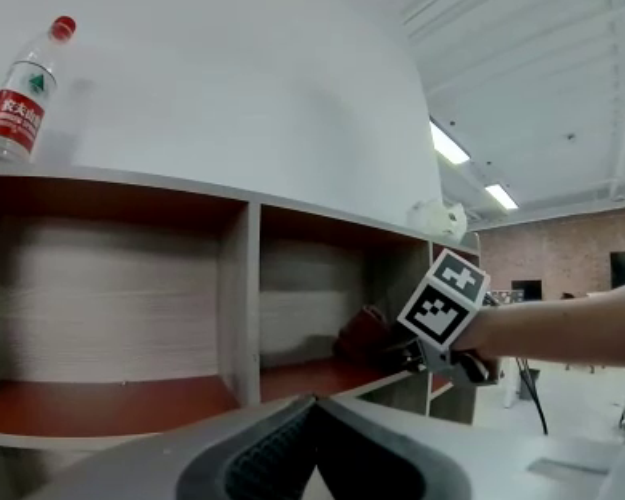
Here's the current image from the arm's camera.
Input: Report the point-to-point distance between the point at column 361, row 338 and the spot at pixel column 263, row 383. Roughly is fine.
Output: 16 cm
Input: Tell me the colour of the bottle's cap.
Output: The bottle's cap is red.
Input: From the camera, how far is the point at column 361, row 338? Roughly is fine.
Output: 35 cm
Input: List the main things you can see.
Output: Bottle, shelf unit, arm, marker cube, gripper, ceiling lights
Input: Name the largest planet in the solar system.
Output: Jupiter
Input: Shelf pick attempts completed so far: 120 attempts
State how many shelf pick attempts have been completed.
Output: 120 attempts have been completed.
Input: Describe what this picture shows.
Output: A person's arm with a marker-covered cube at the wrist reaches toward a wooden shelf unit in a bright indoor room, with gripper fingers at the bottom of the view.
